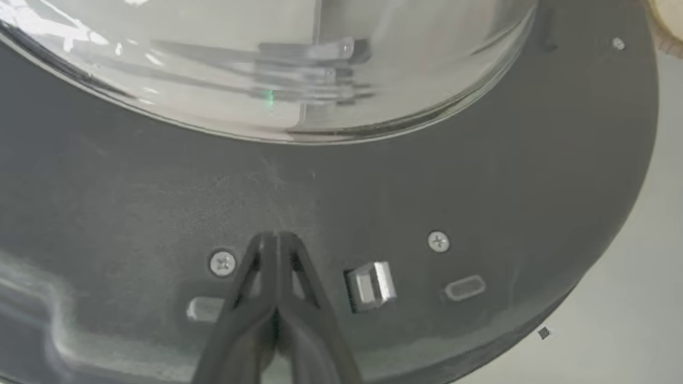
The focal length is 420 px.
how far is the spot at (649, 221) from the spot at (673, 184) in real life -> My estimate is 4.5 cm.
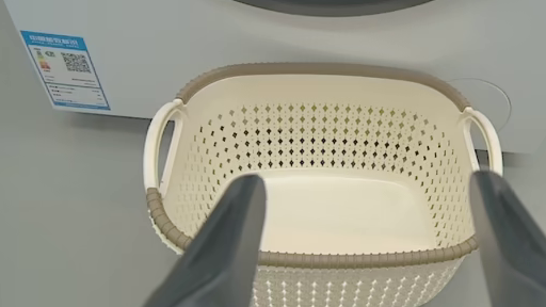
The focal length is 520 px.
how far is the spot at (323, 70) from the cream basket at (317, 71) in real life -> My estimate is 0.7 cm.
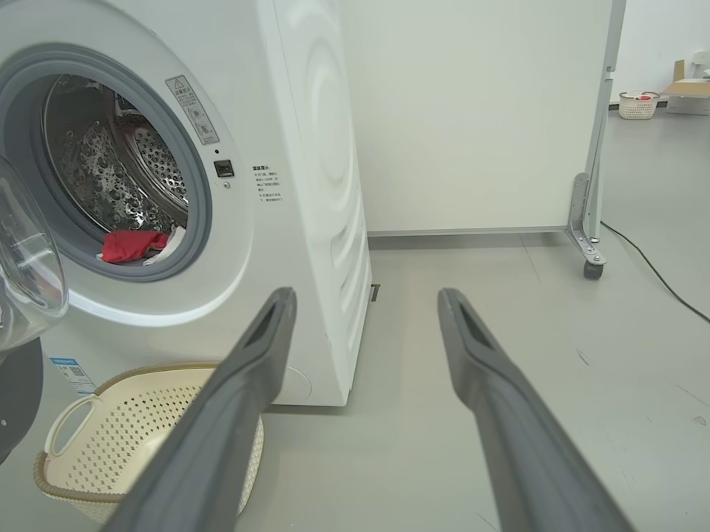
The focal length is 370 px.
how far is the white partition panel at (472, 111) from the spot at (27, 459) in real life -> My estimate is 123.9 cm.
